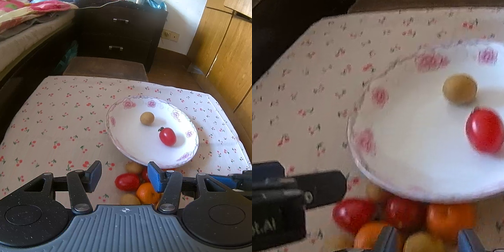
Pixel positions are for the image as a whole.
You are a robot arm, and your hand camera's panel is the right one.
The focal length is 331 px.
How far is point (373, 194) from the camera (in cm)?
24.1
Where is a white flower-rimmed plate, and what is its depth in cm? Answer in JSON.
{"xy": [423, 175], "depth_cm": 25.7}
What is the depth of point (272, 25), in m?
0.452
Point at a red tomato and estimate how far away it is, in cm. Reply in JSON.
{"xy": [484, 132], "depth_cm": 24.3}
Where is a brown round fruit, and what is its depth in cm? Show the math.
Pixel: (459, 88)
Endpoints: (442, 89), (477, 89)
Span in the image = 477 - 442 = 35 px
Actual span ~ 3.1 cm
Depth = focal length * actual span / span in the image = 331 * 3.1 / 35 = 29.3 cm
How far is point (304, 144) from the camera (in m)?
0.314
